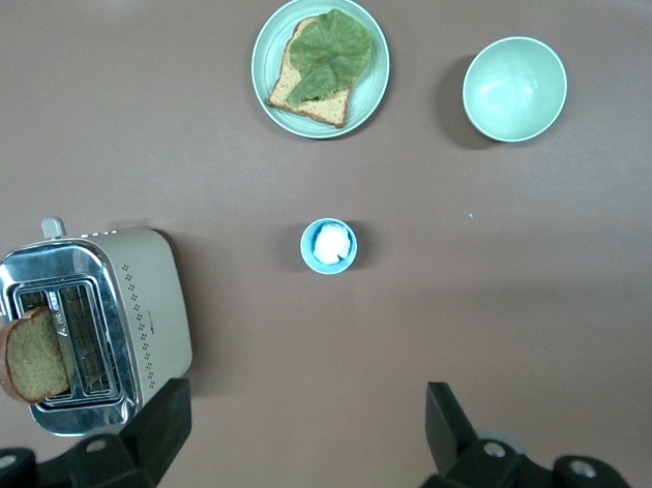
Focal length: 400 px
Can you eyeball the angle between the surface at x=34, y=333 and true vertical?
11 degrees
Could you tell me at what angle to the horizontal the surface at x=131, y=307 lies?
86 degrees
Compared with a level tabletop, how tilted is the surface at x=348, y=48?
2 degrees
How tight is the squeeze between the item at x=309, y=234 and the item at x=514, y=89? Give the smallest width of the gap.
22.8 cm
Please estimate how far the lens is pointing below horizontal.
82 degrees
